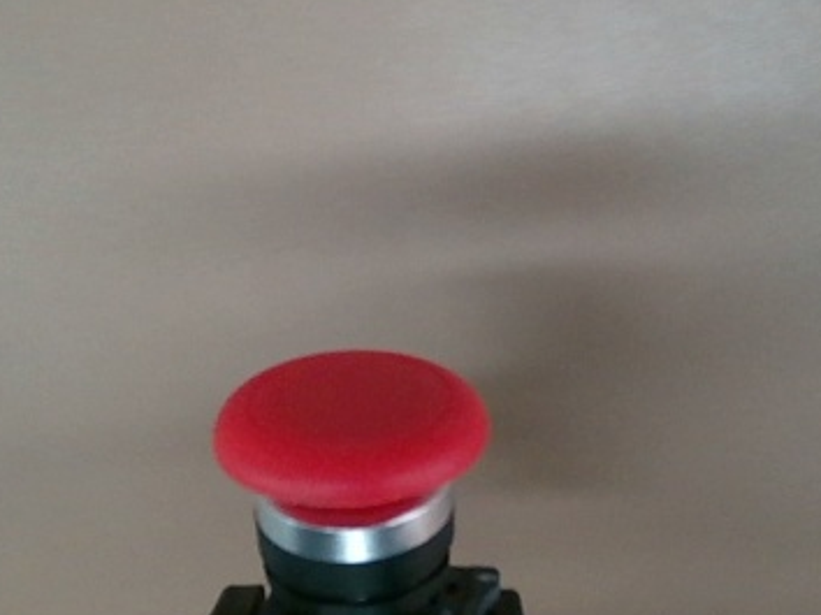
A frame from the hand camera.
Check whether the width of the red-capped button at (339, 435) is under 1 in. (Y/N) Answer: N
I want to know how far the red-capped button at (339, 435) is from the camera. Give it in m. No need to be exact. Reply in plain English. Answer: The range from the camera to the red-capped button at (339, 435) is 0.12 m.
